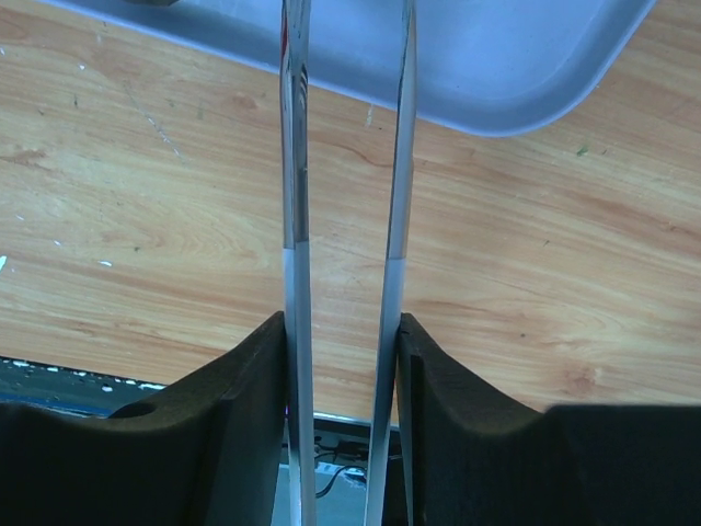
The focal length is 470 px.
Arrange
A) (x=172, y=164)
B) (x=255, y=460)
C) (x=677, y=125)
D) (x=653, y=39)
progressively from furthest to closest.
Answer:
(x=172, y=164), (x=677, y=125), (x=653, y=39), (x=255, y=460)

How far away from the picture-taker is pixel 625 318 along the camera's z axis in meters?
0.276

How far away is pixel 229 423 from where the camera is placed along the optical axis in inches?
2.95

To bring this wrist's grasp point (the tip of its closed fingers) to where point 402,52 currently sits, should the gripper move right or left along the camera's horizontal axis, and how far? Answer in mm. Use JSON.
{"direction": "right", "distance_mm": 20}

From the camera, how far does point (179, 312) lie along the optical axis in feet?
0.990

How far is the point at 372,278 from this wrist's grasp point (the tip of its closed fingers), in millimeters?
117

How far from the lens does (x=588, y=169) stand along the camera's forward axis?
0.665 ft

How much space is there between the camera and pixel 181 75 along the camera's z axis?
0.185m

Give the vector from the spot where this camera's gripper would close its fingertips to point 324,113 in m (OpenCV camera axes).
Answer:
(-0.008, -0.080, 0.044)

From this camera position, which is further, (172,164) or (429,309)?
(429,309)

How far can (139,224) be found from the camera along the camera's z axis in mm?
246

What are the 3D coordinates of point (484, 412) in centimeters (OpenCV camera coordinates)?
(2.1, 2.3, 7.1)

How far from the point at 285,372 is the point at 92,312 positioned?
0.773 feet

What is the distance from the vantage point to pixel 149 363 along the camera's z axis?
351 millimetres

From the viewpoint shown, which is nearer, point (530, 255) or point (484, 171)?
point (484, 171)

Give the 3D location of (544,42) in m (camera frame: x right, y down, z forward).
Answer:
(0.068, -0.077, 0.162)

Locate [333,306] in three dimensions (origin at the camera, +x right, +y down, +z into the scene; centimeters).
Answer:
(-1.0, 2.6, 28.6)

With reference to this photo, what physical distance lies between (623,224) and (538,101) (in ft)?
0.294

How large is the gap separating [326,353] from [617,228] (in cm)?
19.4

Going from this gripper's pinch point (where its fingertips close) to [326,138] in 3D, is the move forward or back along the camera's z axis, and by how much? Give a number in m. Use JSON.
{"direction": "forward", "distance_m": 0.052}

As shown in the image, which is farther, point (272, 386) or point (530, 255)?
point (530, 255)

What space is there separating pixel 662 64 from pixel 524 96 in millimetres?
50

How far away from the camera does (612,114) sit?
18.3cm

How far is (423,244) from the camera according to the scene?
0.797 ft

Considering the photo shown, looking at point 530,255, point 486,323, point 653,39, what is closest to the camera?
point 653,39

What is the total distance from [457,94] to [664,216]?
4.84 inches

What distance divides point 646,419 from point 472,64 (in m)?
0.163
